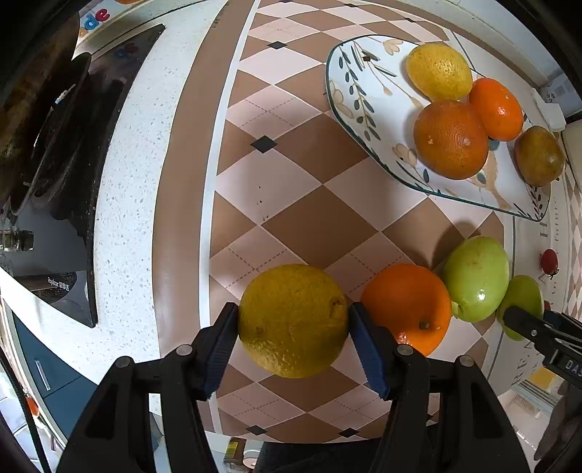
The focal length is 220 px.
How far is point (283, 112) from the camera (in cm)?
14.9
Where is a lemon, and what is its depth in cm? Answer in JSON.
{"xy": [294, 320], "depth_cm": 9.0}
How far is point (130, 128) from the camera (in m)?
0.153
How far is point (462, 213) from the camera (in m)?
0.145
